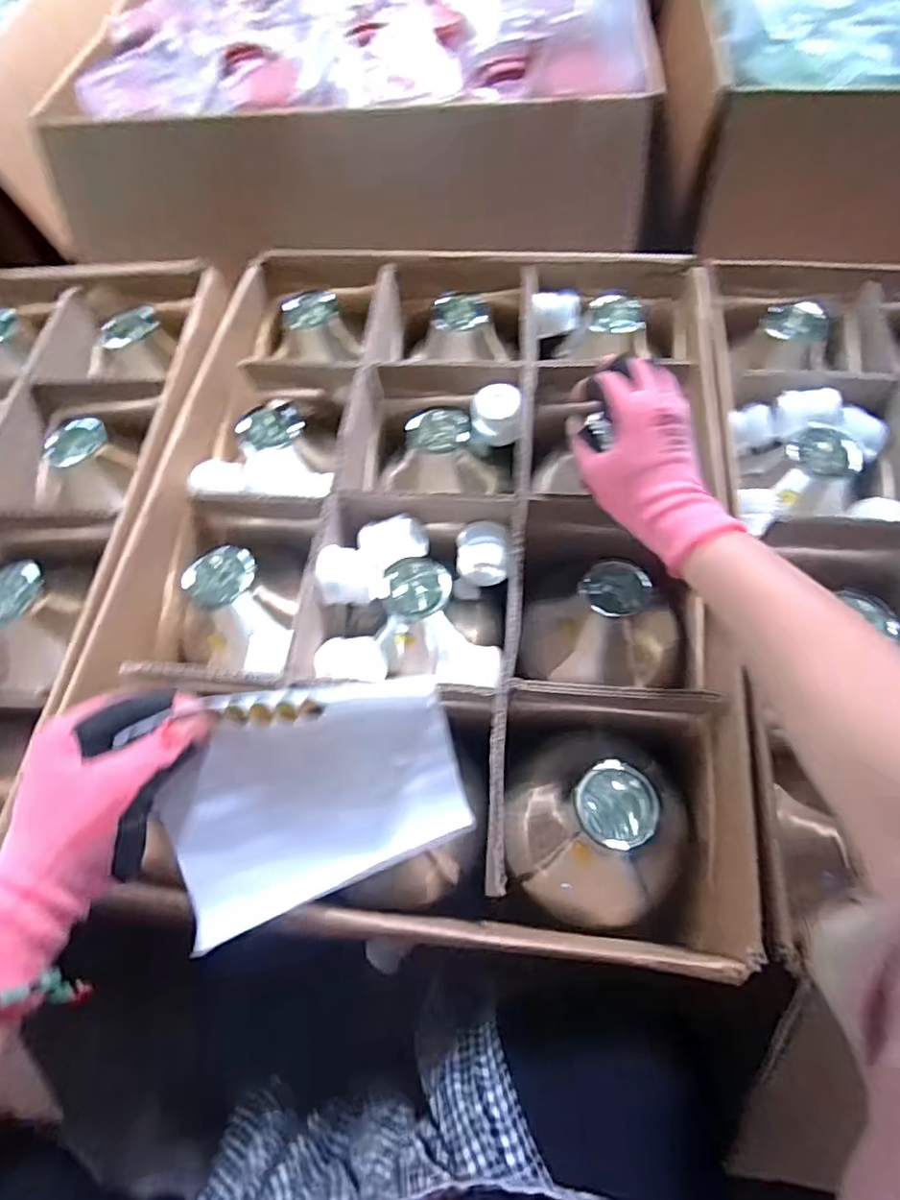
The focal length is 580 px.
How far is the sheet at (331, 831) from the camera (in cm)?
32.3
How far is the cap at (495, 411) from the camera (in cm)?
51.4
